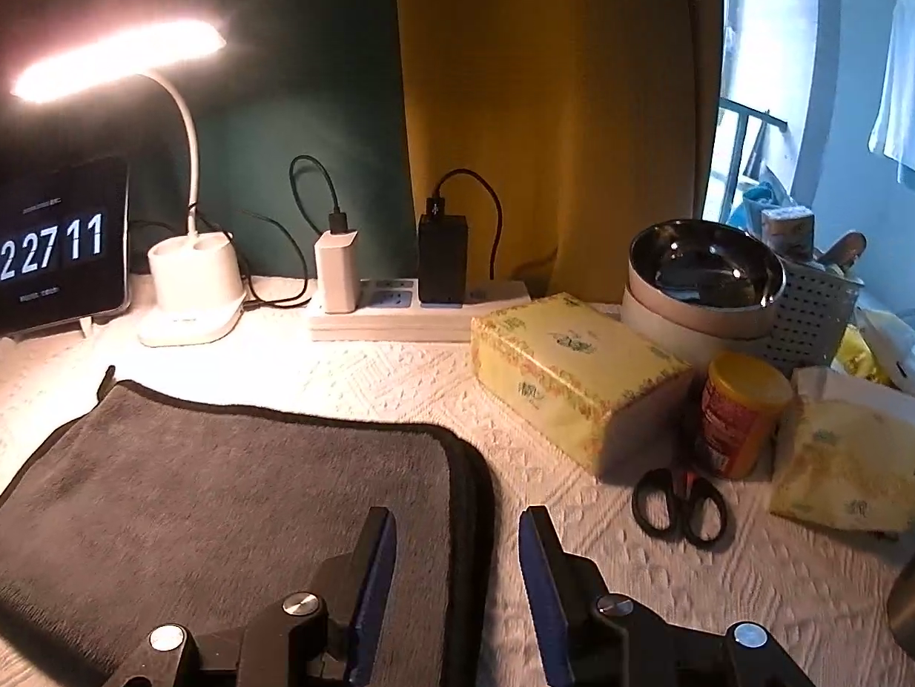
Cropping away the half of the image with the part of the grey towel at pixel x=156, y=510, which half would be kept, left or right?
Right.
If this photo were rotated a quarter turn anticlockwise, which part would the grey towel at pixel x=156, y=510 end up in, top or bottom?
Bottom.
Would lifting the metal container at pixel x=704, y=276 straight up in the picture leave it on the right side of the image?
Yes.
